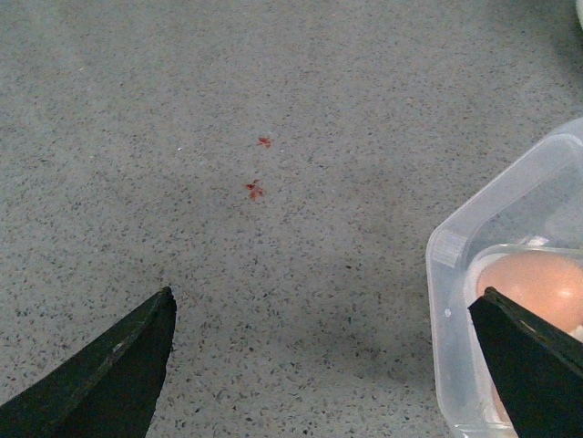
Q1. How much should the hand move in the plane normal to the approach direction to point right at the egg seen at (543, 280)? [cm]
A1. Right: 10 cm, down: 3 cm

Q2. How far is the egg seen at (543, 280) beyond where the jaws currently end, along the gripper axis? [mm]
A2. 47 mm

